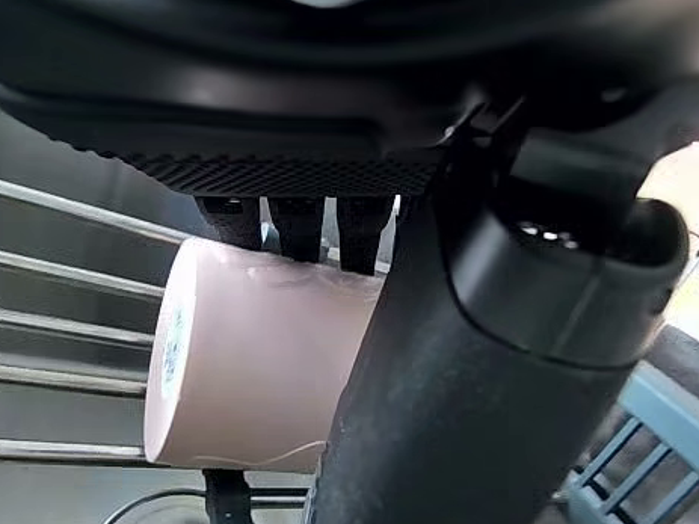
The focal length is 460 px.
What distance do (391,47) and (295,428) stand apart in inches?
4.18

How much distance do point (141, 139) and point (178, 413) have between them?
0.080 metres

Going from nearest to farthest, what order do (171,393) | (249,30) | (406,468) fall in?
(249,30)
(406,468)
(171,393)

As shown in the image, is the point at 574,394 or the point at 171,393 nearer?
the point at 574,394

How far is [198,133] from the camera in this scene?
0.196 ft

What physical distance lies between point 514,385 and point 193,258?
0.307ft

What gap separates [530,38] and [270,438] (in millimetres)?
114

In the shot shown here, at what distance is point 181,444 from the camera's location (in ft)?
0.399

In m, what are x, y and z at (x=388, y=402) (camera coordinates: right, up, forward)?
(0.006, -0.022, 0.070)

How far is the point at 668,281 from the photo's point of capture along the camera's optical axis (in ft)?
0.189

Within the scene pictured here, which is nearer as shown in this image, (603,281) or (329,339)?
(603,281)

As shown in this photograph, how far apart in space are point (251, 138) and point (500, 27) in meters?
0.031

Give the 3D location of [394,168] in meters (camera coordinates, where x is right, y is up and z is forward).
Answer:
(0.007, 0.015, 0.076)

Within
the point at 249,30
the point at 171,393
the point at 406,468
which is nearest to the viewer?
the point at 249,30

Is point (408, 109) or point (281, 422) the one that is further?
point (281, 422)

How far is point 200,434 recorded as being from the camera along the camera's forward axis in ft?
0.396

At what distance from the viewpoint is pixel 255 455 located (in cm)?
12.9

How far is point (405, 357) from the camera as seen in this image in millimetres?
68

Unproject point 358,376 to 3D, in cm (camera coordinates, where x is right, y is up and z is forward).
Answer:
(0.2, -2.0, 7.8)

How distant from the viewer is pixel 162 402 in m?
0.126

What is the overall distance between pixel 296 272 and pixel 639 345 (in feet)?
0.298

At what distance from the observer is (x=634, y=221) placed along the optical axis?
6.2 centimetres

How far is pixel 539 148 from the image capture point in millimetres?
58
